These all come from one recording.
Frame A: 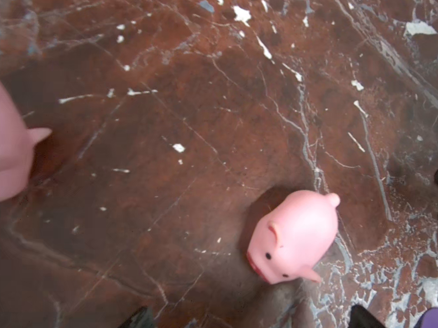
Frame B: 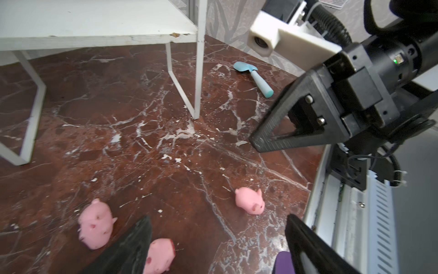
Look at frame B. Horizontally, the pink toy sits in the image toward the left.
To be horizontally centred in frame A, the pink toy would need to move left.
